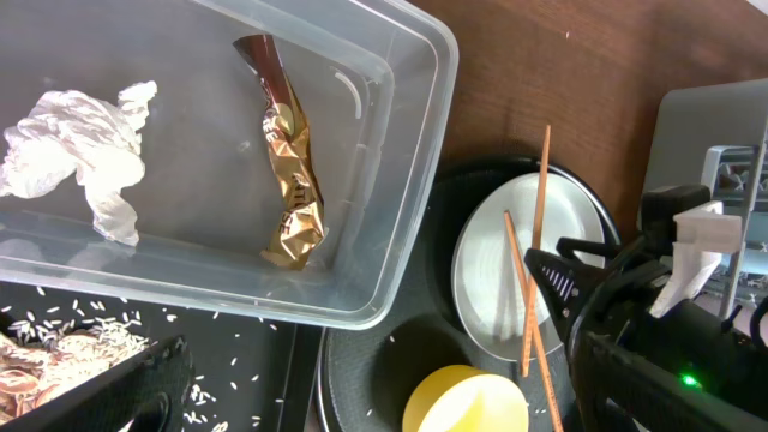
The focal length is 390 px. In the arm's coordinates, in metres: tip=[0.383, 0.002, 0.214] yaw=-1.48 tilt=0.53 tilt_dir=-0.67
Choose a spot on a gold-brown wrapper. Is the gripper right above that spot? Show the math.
Gold-brown wrapper: at (300, 234)
Where the gripper would land: (280, 243)
Offset right in the image: about 0.014 m
Offset up in the image: about 0.007 m
Image right, in the arm's axes = (cos(yaw), sin(yaw)) = (cos(-1.48), sin(-1.48)) = (0.091, -0.996)
Image up, in the arm's axes = (-sin(yaw), cos(yaw)) = (0.996, 0.091)
Move = offset right * image right + offset up * image up = 0.014 * (0.091, -0.996) + 0.007 * (0.996, 0.091) = (0.008, -0.013) m
Goal = tip + move = (0.383, 0.002) + (0.008, -0.013) = (0.391, -0.011) m
Length of the move = sqrt(0.008^2 + (-0.013)^2) = 0.015 m
Lined up (within 0.02 m)? 0.015 < 0.02, so yes
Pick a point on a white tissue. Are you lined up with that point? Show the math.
White tissue: at (76, 136)
Where the gripper would land: (280, 243)
Offset right in the image: about -0.110 m
Offset up in the image: about 0.067 m
Image right, in the arm's axes = (cos(yaw), sin(yaw)) = (cos(-1.48), sin(-1.48)) = (0.091, -0.996)
Image up, in the arm's axes = (-sin(yaw), cos(yaw)) = (0.996, 0.091)
Move = offset right * image right + offset up * image up = -0.110 * (0.091, -0.996) + 0.067 * (0.996, 0.091) = (0.057, 0.116) m
Goal = tip + move = (0.383, 0.002) + (0.057, 0.116) = (0.440, 0.118) m
Length of the move = sqrt(0.057^2 + 0.116^2) = 0.129 m
Lined up (within 0.02 m)? 0.129 >= 0.02, so no
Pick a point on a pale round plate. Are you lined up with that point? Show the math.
Pale round plate: at (492, 310)
Where the gripper would land: (280, 243)
Offset right in the image: about 0.207 m
Offset up in the image: about -0.081 m
Image right, in the arm's axes = (cos(yaw), sin(yaw)) = (cos(-1.48), sin(-1.48)) = (0.091, -0.996)
Image up, in the arm's axes = (-sin(yaw), cos(yaw)) = (0.996, 0.091)
Move = offset right * image right + offset up * image up = 0.207 * (0.091, -0.996) + (-0.081) * (0.996, 0.091) = (-0.062, -0.214) m
Goal = tip + move = (0.383, 0.002) + (-0.062, -0.214) = (0.321, -0.212) m
Length of the move = sqrt((-0.062)^2 + (-0.214)^2) = 0.223 m
Lined up (within 0.02 m)? 0.223 >= 0.02, so no
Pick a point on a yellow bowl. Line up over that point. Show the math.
Yellow bowl: at (492, 397)
Where the gripper would land: (280, 243)
Offset right in the image: about 0.194 m
Offset up in the image: about -0.159 m
Image right, in the arm's axes = (cos(yaw), sin(yaw)) = (cos(-1.48), sin(-1.48)) = (0.091, -0.996)
Image up, in the arm's axes = (-sin(yaw), cos(yaw)) = (0.996, 0.091)
Move = offset right * image right + offset up * image up = 0.194 * (0.091, -0.996) + (-0.159) * (0.996, 0.091) = (-0.141, -0.208) m
Goal = tip + move = (0.383, 0.002) + (-0.141, -0.208) = (0.242, -0.206) m
Length of the move = sqrt((-0.141)^2 + (-0.208)^2) = 0.251 m
Lined up already (within 0.02 m)? 0.251 >= 0.02, so no
